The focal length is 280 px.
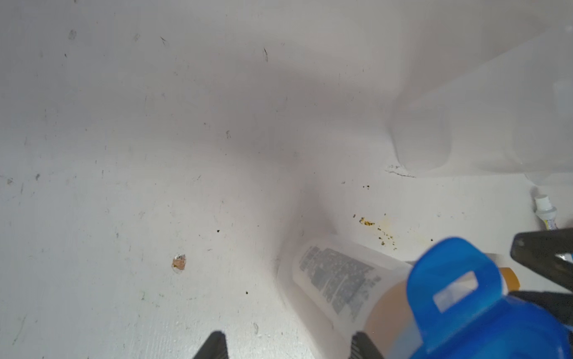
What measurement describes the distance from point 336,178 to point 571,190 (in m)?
0.303

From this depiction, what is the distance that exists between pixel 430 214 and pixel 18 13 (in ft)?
1.177

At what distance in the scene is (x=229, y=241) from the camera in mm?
218

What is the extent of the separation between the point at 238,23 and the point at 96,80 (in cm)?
11.5

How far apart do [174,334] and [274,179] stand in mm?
133

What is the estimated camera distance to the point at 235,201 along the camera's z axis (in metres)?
0.220

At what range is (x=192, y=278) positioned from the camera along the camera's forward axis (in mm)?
208

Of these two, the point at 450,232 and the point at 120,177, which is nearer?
the point at 120,177

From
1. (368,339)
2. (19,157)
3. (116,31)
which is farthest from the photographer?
(116,31)

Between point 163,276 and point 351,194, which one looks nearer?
point 163,276

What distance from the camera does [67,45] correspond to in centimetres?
18.8

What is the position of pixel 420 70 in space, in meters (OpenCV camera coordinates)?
(0.130, -0.099, 0.279)

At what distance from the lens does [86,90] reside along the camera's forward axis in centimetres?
19.1

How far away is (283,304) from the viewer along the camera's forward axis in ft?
0.752

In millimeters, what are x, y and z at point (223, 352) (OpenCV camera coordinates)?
(-20, 52, 90)

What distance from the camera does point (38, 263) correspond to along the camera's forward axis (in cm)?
17.9

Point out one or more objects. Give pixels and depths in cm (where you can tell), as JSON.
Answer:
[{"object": "blue lid", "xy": [479, 346]}, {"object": "table", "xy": [68, 130], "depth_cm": 18.6}, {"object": "cup", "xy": [330, 342]}, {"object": "white tube", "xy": [336, 281]}]

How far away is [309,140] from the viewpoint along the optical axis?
0.241m
